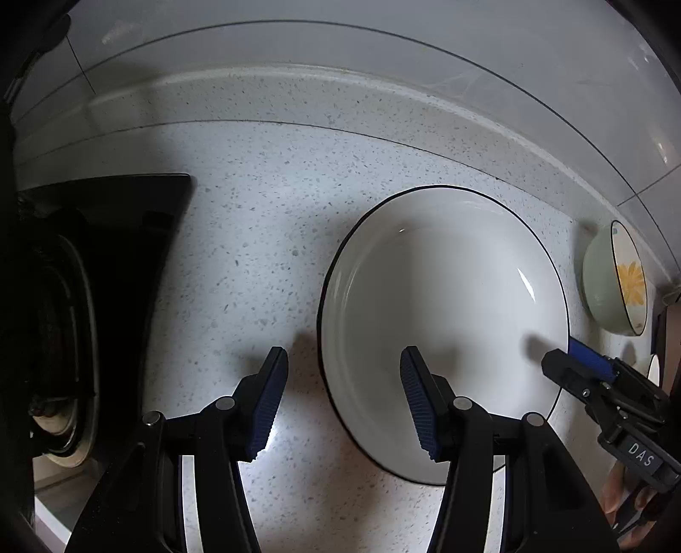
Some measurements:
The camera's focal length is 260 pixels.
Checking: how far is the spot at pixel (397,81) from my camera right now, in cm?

Approximately 13.9 centimeters.

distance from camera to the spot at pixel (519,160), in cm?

Approximately 17.2 centimeters.

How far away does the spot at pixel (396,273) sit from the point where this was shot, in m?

Approximately 0.151 meters.

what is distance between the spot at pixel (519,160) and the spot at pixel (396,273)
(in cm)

Approximately 16.3 centimeters.

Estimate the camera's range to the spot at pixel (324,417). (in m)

Approximately 0.137 meters.

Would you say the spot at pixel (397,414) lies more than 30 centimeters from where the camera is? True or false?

False.

